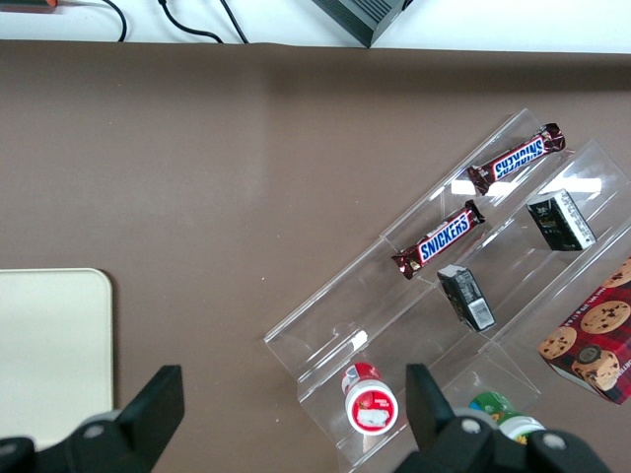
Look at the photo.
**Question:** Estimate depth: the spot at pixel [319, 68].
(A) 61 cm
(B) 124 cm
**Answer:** A

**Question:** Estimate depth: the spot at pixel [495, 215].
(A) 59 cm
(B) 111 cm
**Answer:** A

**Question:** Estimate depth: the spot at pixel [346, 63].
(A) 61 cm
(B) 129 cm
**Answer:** A

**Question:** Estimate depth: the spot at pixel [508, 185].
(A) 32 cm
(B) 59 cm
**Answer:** B

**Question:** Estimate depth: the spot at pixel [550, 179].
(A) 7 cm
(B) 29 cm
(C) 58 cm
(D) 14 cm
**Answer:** C

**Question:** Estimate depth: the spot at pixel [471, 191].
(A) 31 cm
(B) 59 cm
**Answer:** B

